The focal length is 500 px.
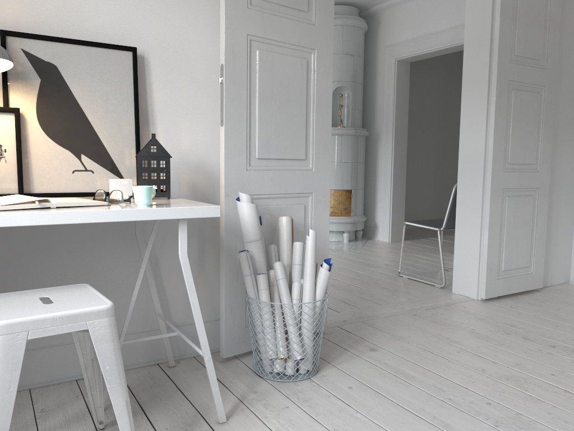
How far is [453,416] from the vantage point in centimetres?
183

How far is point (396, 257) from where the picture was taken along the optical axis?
5.01 metres

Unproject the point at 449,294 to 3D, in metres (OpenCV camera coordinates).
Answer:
(1.17, 0.58, 3.58)

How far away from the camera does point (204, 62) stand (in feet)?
7.45

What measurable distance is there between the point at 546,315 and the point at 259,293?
2019mm

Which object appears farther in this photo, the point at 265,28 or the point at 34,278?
the point at 265,28

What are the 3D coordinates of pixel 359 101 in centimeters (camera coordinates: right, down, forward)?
(86, -133, 587)

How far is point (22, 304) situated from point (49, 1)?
123 cm

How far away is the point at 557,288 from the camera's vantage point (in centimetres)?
381

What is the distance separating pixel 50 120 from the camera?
1907 mm

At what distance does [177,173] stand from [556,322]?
93.6 inches

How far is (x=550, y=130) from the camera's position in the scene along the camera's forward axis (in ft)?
11.8

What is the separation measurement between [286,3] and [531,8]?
1.97 m

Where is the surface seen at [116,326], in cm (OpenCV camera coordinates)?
(-47, 31, 137)

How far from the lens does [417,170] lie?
23.7 feet

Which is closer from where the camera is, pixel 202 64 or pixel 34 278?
pixel 34 278

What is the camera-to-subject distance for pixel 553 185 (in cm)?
378

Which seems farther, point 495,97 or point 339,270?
point 339,270

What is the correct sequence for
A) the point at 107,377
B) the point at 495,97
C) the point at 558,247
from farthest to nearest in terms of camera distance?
1. the point at 558,247
2. the point at 495,97
3. the point at 107,377

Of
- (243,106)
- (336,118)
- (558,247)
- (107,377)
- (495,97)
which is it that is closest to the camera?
(107,377)

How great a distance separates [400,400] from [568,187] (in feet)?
9.11

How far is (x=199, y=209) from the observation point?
1.61 metres

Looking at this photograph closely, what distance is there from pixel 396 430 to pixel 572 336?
1548mm
